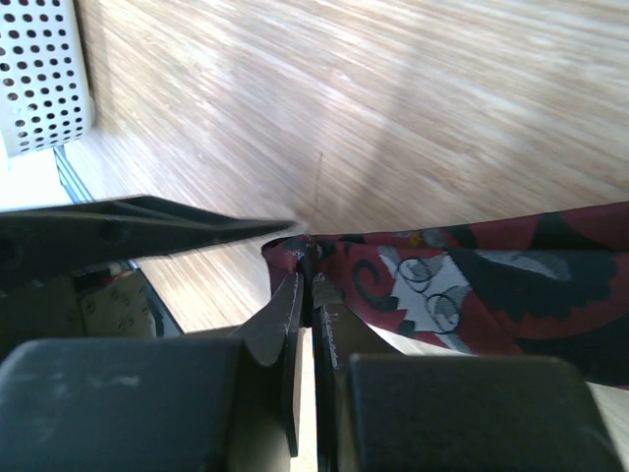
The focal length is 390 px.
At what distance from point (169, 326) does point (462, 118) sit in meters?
0.376

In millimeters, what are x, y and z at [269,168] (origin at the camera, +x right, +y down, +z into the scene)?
(-23, -33, 190)

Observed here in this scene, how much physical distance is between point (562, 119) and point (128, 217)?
133mm

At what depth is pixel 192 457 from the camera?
31 mm

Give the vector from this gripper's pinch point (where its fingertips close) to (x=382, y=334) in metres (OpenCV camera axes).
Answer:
(0.030, 0.023, 0.009)

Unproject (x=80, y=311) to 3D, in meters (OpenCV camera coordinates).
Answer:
(-0.090, 0.029, 0.145)

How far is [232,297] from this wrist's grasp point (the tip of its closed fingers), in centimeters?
13.3

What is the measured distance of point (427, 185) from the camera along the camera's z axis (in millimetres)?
126

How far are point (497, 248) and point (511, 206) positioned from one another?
0.043 ft

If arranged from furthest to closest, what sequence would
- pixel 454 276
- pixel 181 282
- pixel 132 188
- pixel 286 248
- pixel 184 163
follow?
1. pixel 132 188
2. pixel 181 282
3. pixel 184 163
4. pixel 286 248
5. pixel 454 276

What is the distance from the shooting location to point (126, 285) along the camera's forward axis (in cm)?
17.6

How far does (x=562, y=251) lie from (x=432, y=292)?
1.61 inches

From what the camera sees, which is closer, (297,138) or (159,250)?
(159,250)

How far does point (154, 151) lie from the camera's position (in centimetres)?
29.9

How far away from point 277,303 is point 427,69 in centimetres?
8.2

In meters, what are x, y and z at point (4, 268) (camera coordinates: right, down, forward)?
(-0.087, 0.009, 0.107)

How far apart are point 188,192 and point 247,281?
3.20 inches

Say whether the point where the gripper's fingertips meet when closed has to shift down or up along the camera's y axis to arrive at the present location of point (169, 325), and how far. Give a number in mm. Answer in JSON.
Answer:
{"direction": "down", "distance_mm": 77}

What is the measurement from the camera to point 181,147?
10.20 inches

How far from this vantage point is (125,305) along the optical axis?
173 mm

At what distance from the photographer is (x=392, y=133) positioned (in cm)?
13.0

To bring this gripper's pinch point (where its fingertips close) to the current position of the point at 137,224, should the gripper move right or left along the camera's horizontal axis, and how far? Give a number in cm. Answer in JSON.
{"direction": "left", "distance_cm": 5.9}

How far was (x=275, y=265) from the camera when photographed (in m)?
0.160

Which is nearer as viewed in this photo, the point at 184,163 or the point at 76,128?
the point at 184,163

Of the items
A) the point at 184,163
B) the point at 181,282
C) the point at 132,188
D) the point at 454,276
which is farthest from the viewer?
the point at 132,188

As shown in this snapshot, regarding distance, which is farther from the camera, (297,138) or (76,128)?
(76,128)

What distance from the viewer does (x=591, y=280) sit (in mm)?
94
